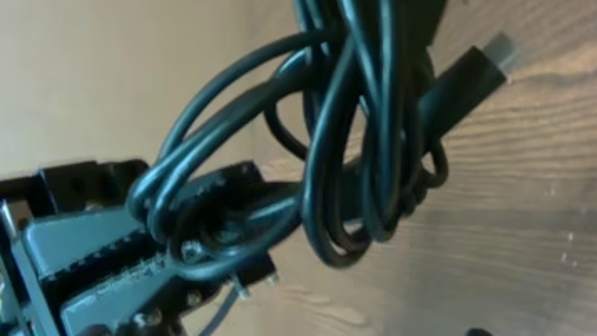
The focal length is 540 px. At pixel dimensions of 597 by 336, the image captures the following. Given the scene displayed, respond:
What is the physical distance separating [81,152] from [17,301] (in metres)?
0.722

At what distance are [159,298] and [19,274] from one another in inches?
2.48

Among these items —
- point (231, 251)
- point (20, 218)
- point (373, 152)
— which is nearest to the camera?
point (373, 152)

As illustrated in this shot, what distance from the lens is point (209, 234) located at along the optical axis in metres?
0.167

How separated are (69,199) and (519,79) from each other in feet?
0.736

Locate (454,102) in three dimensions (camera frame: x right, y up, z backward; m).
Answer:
(0.038, 0.016, -0.134)

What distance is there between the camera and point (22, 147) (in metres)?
0.849

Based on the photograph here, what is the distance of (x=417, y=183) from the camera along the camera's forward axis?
0.136m

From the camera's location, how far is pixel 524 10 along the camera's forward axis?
0.277 meters

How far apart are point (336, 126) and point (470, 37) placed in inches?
9.05

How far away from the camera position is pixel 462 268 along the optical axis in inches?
13.11

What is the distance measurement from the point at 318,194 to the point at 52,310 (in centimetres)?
11.6

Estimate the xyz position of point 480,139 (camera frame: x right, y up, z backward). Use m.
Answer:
(0.105, 0.017, -0.313)

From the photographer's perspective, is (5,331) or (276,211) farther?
(5,331)

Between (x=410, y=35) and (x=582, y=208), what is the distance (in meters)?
0.161

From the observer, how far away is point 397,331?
1.369ft

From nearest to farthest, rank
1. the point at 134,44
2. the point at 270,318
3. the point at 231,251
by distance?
the point at 231,251 < the point at 270,318 < the point at 134,44

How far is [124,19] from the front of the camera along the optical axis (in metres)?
0.905

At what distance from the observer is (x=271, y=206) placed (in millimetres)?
162

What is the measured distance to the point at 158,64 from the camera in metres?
0.921

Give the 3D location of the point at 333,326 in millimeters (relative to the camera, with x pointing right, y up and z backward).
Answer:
(35, -160, -552)

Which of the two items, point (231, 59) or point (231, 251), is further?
point (231, 59)

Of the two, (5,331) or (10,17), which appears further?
(10,17)
